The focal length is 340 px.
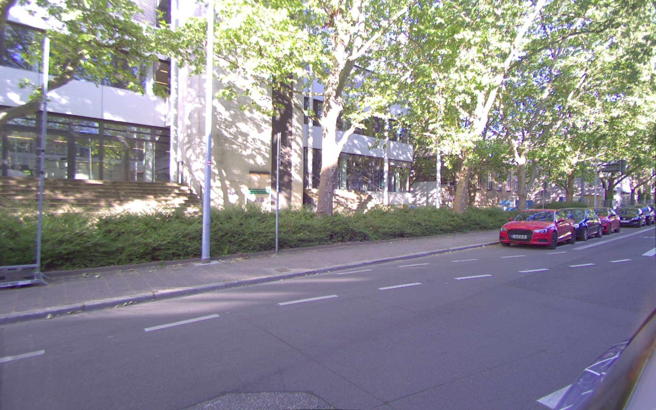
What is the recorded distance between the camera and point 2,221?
6657 mm

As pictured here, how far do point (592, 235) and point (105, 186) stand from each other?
22.5 m

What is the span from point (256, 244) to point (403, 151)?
27074mm

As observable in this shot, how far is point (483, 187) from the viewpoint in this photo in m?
50.2

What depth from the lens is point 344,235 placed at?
11371 millimetres

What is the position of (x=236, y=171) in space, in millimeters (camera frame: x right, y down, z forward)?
(-4424, -1470, 17277)

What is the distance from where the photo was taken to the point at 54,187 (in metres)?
12.7

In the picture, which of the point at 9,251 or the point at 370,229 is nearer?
the point at 9,251

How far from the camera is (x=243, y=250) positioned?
8900mm

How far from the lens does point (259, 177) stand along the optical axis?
18102 millimetres

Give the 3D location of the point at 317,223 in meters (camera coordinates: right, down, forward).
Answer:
(-0.20, 0.68, 10.87)

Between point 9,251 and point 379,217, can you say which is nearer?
point 9,251

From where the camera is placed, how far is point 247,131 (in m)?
17.6

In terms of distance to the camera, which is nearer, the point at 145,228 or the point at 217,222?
the point at 145,228

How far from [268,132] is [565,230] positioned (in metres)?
14.1

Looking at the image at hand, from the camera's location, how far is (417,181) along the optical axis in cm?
4213

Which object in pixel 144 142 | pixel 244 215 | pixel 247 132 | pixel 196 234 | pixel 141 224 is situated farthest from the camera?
pixel 144 142

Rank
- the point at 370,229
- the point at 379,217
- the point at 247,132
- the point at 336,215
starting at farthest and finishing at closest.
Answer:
the point at 247,132 > the point at 379,217 > the point at 370,229 > the point at 336,215

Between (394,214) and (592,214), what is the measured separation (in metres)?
9.35

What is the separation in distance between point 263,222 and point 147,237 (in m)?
3.18

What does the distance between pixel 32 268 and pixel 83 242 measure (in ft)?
2.91

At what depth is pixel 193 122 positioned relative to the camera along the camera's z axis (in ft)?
54.3

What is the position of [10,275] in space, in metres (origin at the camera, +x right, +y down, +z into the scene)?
(-5.09, 1.17, 5.52)
